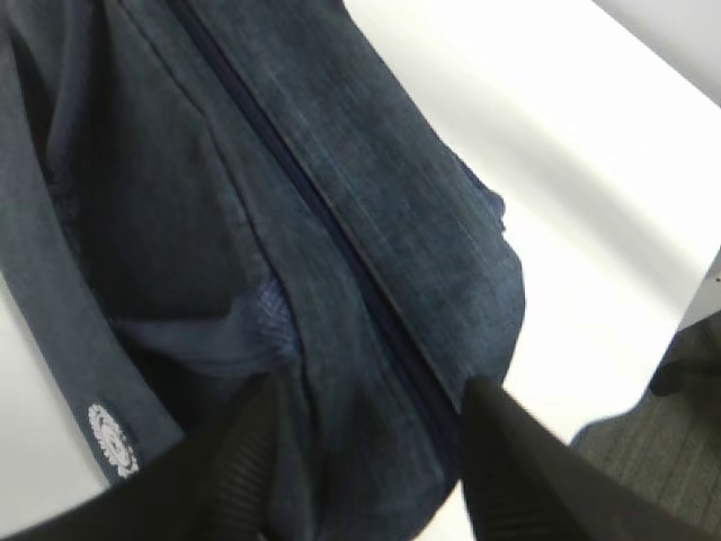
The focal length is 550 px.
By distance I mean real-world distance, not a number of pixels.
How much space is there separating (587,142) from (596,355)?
20.8 cm

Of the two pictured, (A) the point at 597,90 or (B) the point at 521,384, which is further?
(A) the point at 597,90

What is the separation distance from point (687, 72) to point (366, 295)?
646 mm

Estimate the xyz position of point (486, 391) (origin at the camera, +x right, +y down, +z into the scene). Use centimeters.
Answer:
(2.3, 2.6, 10.4)

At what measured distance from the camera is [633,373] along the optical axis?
0.38 metres

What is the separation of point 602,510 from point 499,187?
384mm

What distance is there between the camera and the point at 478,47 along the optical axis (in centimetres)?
51.7

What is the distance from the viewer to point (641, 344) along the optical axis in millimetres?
397

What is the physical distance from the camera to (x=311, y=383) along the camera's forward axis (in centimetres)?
11.7

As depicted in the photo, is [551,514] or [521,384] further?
[521,384]

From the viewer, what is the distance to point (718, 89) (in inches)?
23.98

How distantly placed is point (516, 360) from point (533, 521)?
0.992 ft

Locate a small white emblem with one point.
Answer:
[109,438]

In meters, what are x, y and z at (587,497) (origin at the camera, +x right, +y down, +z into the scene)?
(0.029, 0.031, 0.071)

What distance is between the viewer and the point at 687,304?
43.0 centimetres

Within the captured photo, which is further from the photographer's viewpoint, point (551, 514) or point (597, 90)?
point (597, 90)

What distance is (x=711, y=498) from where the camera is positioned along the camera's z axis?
4.156 ft

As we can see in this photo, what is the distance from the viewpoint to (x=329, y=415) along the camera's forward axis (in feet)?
0.39
